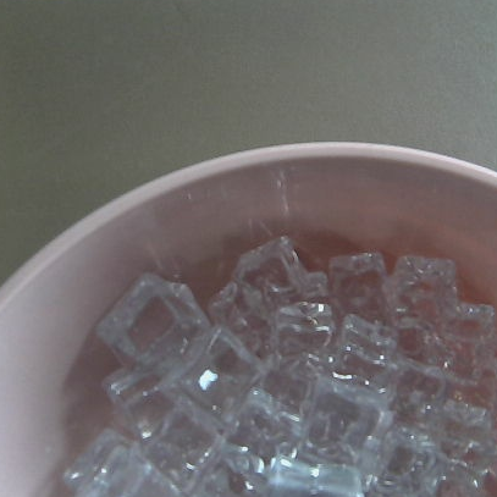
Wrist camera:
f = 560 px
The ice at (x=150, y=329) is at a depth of 18.1 centimetres.
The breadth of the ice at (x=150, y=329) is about 3.2 centimetres.
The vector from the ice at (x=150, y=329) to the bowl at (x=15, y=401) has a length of 4.4 centimetres.
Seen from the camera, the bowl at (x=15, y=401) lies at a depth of 15.3 centimetres.
